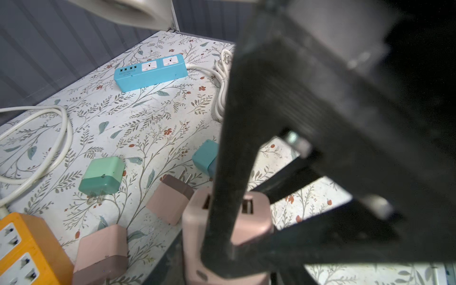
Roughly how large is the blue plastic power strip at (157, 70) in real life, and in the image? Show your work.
Physical size ≈ 15.6 cm
Opposite edges: (115, 81), (185, 64)
Size in pixels = sqrt((185 - 115)^2 + (81 - 64)^2) = 72 px
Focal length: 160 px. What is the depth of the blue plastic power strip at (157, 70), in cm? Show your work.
Depth = focal length * physical size / size in pixels = 160 * 15.6 / 72 = 34.7 cm
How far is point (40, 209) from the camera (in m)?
0.225
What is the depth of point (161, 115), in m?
0.321
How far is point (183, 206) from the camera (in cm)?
19.7
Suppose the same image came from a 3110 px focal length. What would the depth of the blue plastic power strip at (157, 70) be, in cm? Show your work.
Depth = focal length * physical size / size in pixels = 3110 * 15.6 / 72 = 673.8 cm
